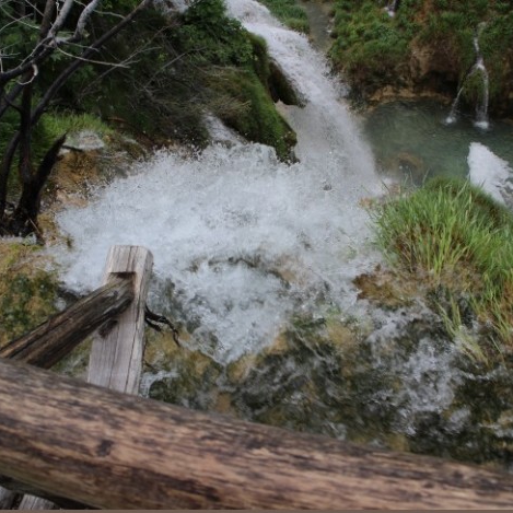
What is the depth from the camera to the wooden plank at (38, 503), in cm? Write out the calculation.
Edge pixels: (17, 507), (60, 507)
True span across the view: about 15.8 cm
Apparent span = 60 - 17 = 43 px
Focal length: about 560 px
Distance from the camera = focal length * true span / apparent span = 560 * 15.8 / 43 = 205.8 cm
